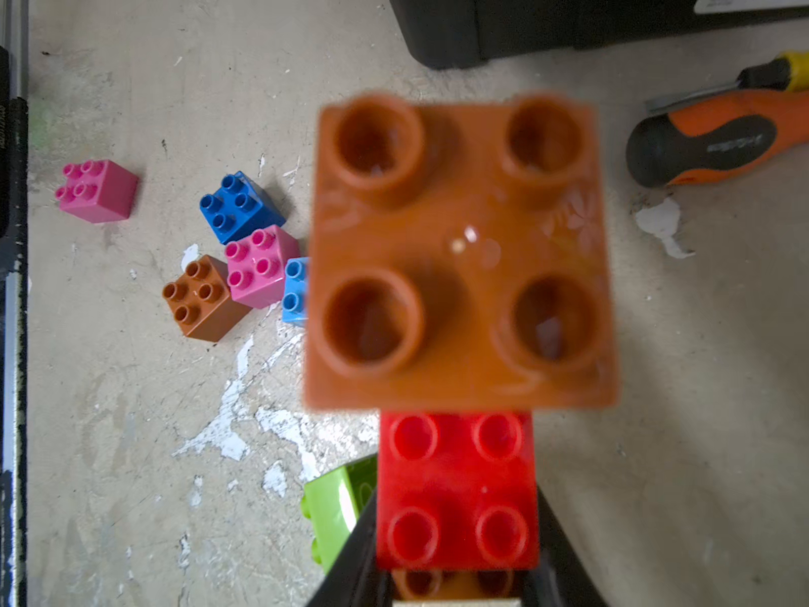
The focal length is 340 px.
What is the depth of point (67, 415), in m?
0.206
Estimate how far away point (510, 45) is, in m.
0.195
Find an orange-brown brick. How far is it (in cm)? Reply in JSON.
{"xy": [206, 310], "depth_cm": 18.0}
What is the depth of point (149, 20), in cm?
28.6
